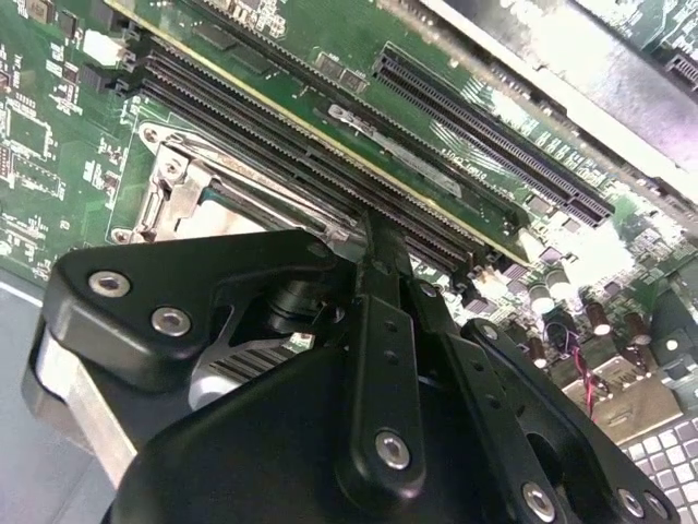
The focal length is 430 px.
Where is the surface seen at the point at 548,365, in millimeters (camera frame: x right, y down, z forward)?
(92, 49, 198)

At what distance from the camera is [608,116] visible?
0.220ft

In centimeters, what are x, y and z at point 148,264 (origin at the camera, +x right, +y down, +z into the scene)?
(-3.8, 0.1, 8.2)

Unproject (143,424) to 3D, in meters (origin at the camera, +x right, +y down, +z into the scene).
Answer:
(-0.032, 0.026, 0.067)

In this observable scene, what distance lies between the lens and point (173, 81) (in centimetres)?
14.6

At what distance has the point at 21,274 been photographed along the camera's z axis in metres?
0.22

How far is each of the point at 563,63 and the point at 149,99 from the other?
14.0 cm

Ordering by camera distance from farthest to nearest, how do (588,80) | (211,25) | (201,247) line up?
(211,25)
(201,247)
(588,80)

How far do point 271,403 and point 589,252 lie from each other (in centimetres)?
14.0

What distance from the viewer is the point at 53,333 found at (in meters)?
0.07

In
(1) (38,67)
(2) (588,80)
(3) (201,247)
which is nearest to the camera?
(2) (588,80)

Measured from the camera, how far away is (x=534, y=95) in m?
0.13

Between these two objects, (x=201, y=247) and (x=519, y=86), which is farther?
(x=519, y=86)

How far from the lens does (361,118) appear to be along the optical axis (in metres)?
0.13

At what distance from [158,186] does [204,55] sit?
73mm

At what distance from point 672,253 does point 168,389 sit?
0.566ft

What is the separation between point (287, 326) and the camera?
113 millimetres

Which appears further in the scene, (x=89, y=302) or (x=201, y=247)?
(x=201, y=247)

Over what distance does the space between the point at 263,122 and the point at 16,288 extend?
0.17 metres

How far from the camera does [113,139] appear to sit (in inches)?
6.52

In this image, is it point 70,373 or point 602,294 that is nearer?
point 70,373

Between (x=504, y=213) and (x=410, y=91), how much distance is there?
5.3cm

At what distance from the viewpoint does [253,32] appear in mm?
135
